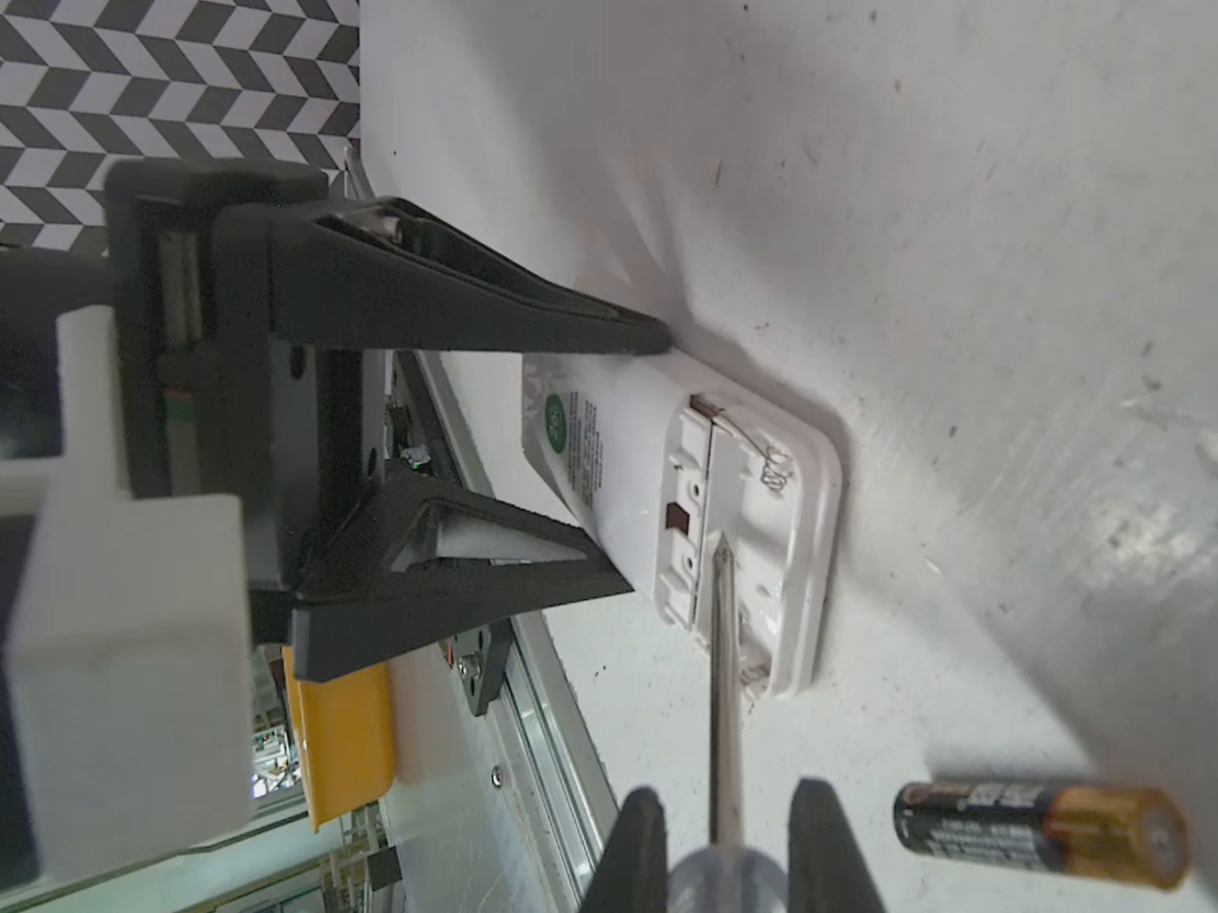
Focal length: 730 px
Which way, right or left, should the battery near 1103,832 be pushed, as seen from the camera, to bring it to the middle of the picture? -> left
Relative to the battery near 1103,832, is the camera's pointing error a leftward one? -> yes
